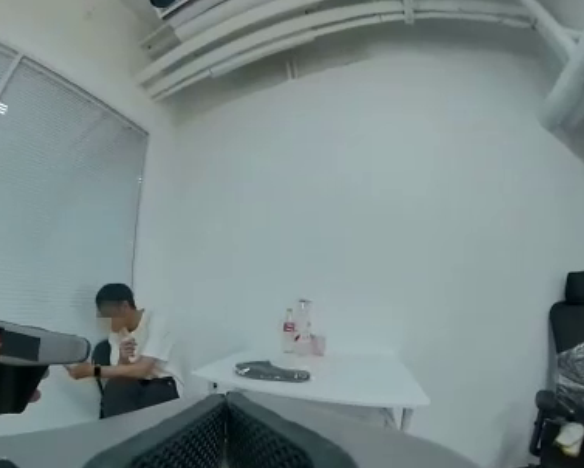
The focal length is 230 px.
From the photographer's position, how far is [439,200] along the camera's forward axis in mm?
1293

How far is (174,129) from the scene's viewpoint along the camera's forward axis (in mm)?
2034

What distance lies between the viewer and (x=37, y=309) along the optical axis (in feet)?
2.351

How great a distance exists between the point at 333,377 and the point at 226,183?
141.2 cm

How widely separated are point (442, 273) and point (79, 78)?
2565 mm

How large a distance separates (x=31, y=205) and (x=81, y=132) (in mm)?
624

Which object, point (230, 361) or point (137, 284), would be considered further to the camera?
point (137, 284)

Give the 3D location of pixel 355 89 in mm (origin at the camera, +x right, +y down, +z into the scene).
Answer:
(484, -1026, 1631)

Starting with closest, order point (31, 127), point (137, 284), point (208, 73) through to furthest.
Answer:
1. point (31, 127)
2. point (137, 284)
3. point (208, 73)

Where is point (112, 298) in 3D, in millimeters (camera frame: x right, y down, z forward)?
(-949, 322, 973)

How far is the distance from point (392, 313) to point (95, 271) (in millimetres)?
1764

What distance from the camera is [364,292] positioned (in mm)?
1251

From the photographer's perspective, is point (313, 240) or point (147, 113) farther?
point (147, 113)

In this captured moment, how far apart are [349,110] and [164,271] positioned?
177.3 centimetres

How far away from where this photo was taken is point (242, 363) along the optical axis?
800mm

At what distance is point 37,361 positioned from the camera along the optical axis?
3.75 inches

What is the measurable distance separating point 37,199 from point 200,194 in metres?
1.118

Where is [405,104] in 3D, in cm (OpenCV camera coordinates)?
(76.9, -85.4, 150.5)

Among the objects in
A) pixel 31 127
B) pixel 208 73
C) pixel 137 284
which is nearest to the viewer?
pixel 31 127

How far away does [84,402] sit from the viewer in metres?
0.799

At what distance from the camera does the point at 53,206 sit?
909mm

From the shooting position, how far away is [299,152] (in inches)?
62.52

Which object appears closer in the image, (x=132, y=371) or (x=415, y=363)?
(x=132, y=371)
